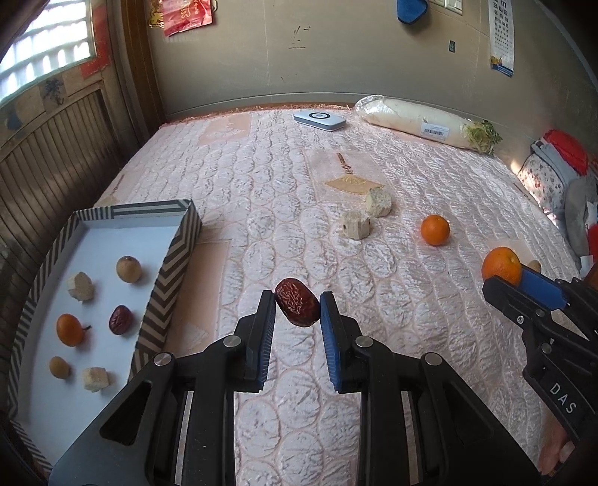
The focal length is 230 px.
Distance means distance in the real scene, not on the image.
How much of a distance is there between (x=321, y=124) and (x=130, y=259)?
0.37 m

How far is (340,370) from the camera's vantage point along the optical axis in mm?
70

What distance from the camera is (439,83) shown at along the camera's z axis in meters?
0.57

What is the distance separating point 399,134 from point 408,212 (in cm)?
24.3

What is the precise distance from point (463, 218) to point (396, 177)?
0.357 feet

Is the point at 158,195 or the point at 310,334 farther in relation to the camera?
the point at 158,195

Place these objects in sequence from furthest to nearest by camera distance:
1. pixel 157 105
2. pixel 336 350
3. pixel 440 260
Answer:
pixel 157 105
pixel 440 260
pixel 336 350

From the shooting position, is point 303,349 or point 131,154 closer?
point 303,349

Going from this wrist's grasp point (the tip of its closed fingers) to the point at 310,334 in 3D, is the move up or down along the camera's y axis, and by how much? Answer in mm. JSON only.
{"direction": "down", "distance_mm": 31}

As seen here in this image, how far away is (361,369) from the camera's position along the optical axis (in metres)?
0.07

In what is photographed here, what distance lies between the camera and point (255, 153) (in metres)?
0.33

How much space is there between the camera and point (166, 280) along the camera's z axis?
16.0cm

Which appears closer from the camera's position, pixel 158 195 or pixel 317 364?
pixel 317 364

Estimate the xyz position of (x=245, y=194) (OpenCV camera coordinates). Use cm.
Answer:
(-6.0, -5.9, 26.7)

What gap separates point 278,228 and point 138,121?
657mm

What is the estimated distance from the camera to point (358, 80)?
593 mm

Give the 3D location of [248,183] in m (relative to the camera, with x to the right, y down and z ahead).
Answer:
(-0.059, -0.076, 0.279)

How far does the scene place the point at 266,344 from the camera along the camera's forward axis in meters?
0.08

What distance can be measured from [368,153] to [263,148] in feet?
0.55

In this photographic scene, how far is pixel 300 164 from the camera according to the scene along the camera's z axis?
0.31 metres

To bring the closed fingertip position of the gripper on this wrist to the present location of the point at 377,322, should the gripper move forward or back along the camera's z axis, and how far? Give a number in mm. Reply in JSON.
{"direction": "forward", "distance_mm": 32}

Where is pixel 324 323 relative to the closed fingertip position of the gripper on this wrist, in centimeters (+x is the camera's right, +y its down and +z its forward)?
(1.4, 0.2, -3.0)

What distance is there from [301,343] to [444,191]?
0.28 meters

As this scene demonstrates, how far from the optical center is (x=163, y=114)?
23.64 inches

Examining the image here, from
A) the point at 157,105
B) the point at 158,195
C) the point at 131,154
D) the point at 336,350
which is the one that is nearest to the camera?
the point at 336,350

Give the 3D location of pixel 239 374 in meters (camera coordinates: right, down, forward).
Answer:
(-0.019, 0.044, 0.068)

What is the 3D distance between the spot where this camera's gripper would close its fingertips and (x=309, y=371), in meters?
0.06
